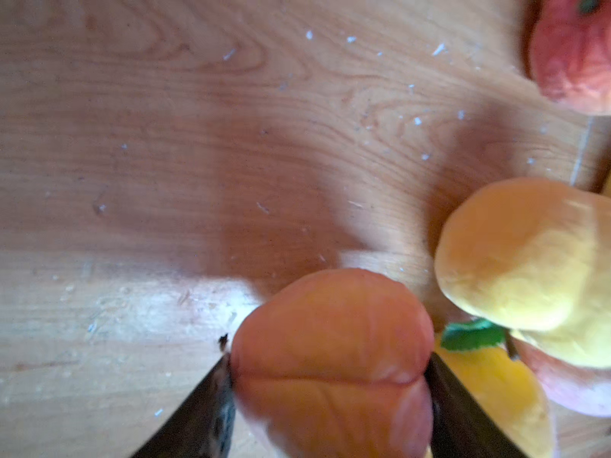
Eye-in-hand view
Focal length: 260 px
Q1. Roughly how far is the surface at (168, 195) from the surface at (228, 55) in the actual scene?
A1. My estimate is 57 millimetres.

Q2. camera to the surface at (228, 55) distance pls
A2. Approximately 99 millimetres.

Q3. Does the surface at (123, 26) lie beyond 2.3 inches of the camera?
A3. yes

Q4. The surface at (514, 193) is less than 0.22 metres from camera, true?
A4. yes

